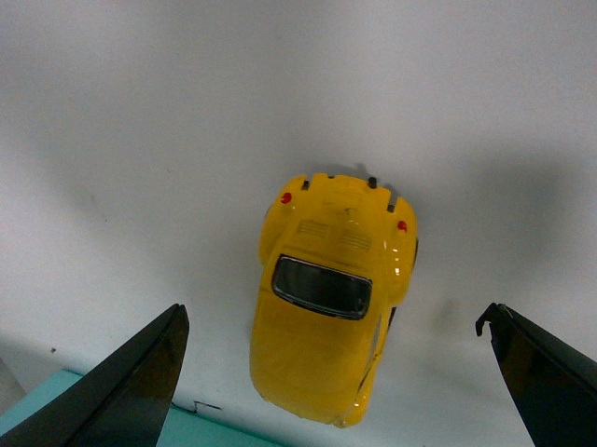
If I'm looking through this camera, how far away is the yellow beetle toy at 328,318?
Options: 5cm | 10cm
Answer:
10cm
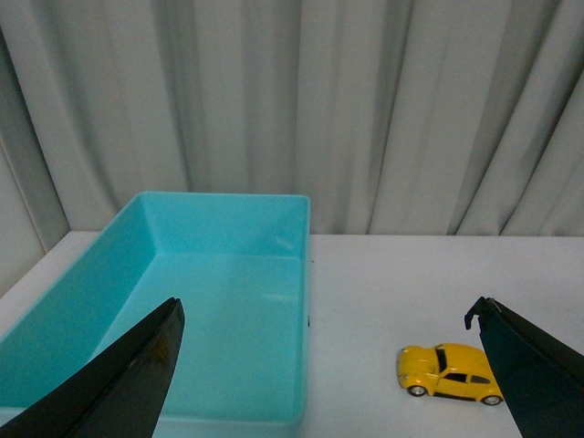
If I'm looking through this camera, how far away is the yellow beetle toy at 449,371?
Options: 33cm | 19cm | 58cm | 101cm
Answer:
33cm
